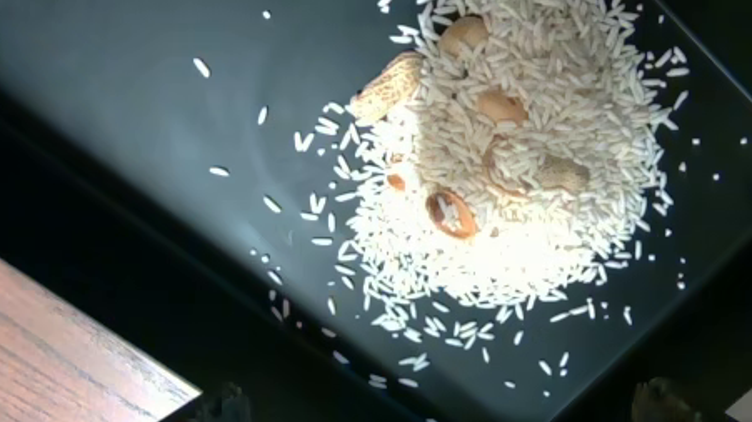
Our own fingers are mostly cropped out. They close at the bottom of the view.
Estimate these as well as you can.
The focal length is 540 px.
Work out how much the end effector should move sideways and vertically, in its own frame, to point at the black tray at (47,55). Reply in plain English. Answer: The alignment correction needed for the black tray at (47,55) in the tool frame is 0.12 m left and 0.04 m up.
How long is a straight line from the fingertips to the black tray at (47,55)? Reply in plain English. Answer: The Euclidean distance from the gripper fingertips to the black tray at (47,55) is 0.17 m.
